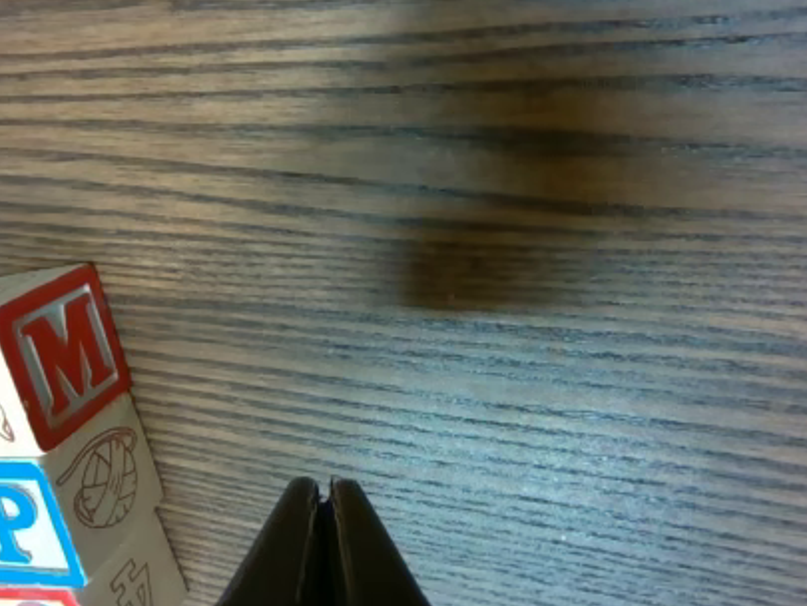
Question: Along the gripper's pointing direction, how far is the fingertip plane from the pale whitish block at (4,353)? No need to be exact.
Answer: Roughly 3 centimeters.

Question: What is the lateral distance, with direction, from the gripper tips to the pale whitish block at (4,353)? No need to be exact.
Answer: Left 6 centimeters.

